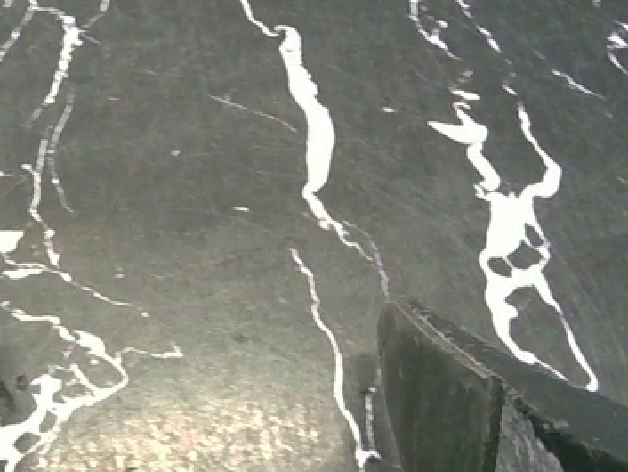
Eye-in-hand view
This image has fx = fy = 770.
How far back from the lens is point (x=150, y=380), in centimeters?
16.8 centimeters
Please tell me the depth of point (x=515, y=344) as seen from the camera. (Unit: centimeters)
18.2 centimeters
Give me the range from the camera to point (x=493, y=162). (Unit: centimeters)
19.9 centimeters
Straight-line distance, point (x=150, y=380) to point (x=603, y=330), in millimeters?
103 millimeters
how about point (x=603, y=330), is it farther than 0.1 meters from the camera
Yes
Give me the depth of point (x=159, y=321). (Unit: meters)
0.173 meters
